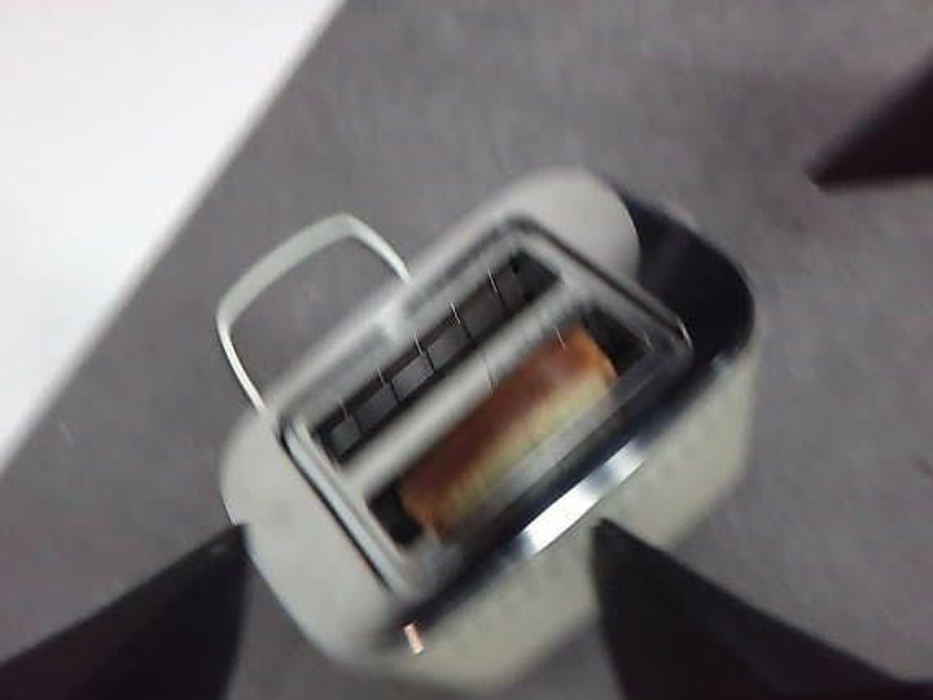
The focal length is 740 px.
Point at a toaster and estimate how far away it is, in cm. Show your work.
Location: (562, 255)
Edge pixels: (260, 573), (691, 228)
Apparent size = √((691 - 260)² + (573 - 228)²) = 552 px
True size ≈ 24.8 cm
Distance from the camera = focal length · true size / apparent size = 740 · 24.8 / 552 = 33.2 cm
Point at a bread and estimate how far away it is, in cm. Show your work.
Location: (562, 377)
Edge pixels: (415, 518), (596, 345)
Apparent size = √((596 - 415)² + (518 - 345)²) = 250 px
True size ≈ 11.0 cm
Distance from the camera = focal length · true size / apparent size = 740 · 11.0 / 250 = 32.6 cm
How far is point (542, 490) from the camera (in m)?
0.306
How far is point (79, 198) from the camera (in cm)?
64.5
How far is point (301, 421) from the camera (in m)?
0.362
